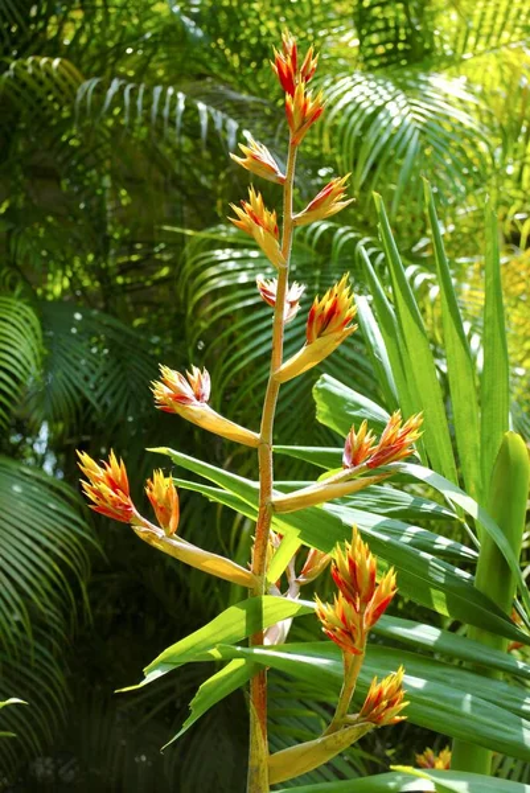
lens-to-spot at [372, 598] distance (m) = 1.57
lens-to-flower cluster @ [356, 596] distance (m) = 1.57
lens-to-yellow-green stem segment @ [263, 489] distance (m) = 1.77
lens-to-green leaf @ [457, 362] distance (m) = 2.26
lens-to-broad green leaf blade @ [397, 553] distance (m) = 1.94
